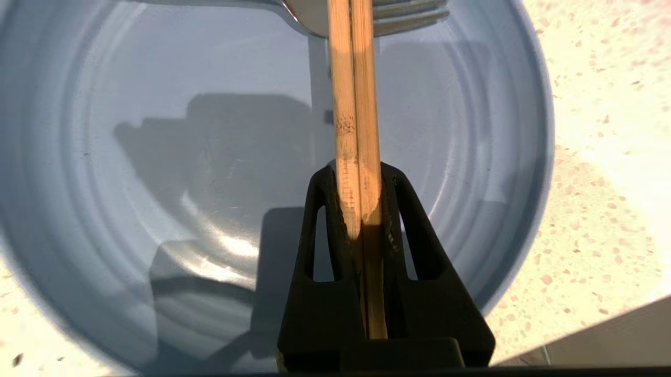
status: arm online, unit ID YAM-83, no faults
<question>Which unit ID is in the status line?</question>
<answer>YAM-83</answer>
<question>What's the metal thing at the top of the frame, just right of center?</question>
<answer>It's a fork, with its tines pointing right.</answer>
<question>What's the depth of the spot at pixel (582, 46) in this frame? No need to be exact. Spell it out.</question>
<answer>sixteen centimetres</answer>
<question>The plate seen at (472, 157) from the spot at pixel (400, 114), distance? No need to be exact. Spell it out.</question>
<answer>four centimetres</answer>
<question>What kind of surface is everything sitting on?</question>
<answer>A pale speckled countertop with pinkish-tan flecks.</answer>
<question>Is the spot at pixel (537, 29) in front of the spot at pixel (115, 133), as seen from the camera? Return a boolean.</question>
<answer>false</answer>
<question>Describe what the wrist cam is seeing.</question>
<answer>A black gripper is holding a pair of light wooden sticks, which look like chopsticks, over a blue-grey plate with a metal fork on it.</answer>
